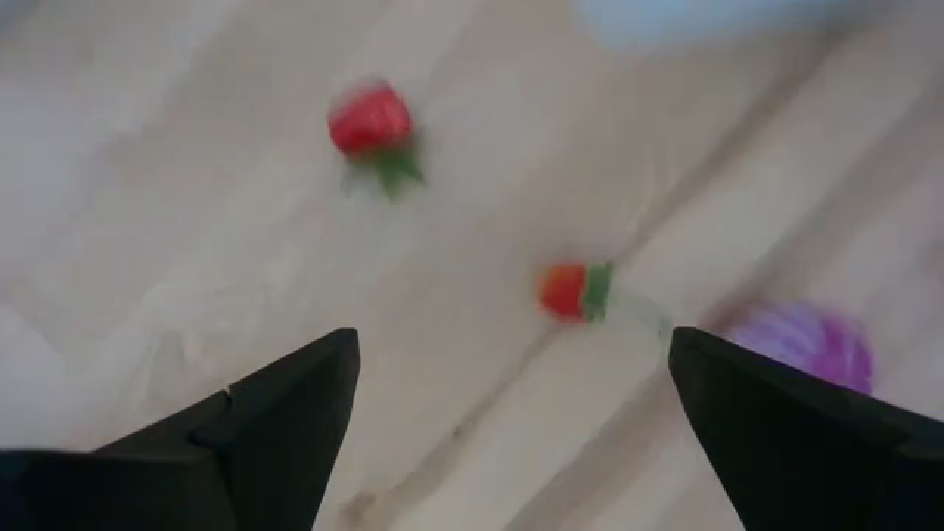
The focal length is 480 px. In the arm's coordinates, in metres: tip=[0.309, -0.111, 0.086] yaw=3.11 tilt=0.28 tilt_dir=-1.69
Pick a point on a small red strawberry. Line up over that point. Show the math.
Small red strawberry: at (372, 123)
Going straight down, the gripper lands at: (494, 297)
Gap right in the image ≈ -0.047 m
Gap up in the image ≈ 0.068 m
Image right, in the arm's axes = (cos(yaw), sin(yaw)) = (cos(3.11), sin(3.11)) = (-1.000, 0.032)
Image up, in the arm's axes = (-sin(yaw), cos(yaw)) = (-0.032, -1.000)
Move = gap right × image right + gap up × image up = -0.047 × (-1.000, 0.032) + 0.068 × (-0.032, -1.000) = (0.045, -0.070) m
New position = tip + move = (0.309, -0.111) + (0.045, -0.070) = (0.354, -0.181) m
Length of the move = √(0.045² + (-0.070)²) = 0.083 m
Lined up already (within 0.02 m)? 0.083 ≥ 0.02, so no
